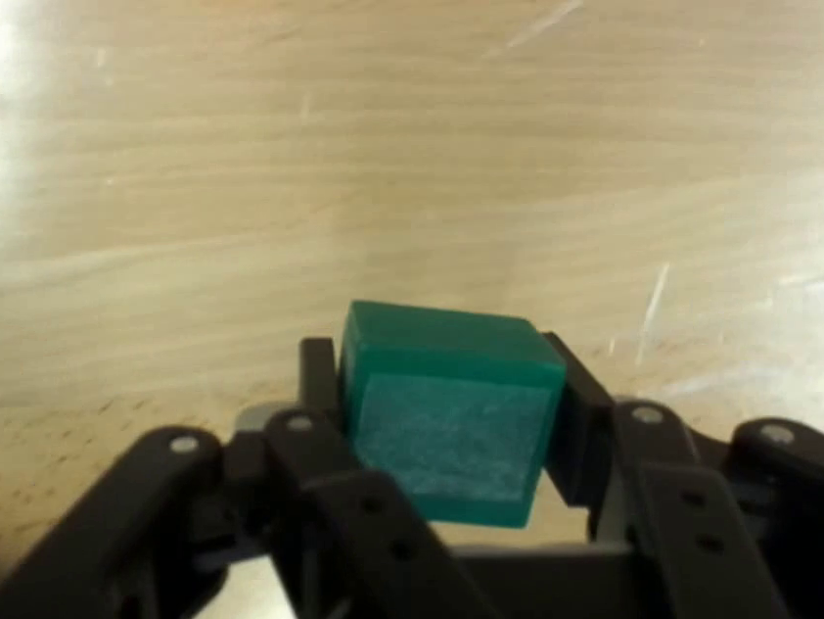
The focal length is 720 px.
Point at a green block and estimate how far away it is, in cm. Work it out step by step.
Position in the image: (455, 441)
Edge pixels: (343, 405), (553, 427)
Apparent size = √((553 - 343)² + (427 - 405)²) = 211 px
Real size ≈ 4.0 cm
Depth = focal length · real size / apparent size = 720 · 4.0 / 211 = 13.6 cm
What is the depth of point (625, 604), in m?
0.085
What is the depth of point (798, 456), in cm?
11.1
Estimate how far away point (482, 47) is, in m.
0.191
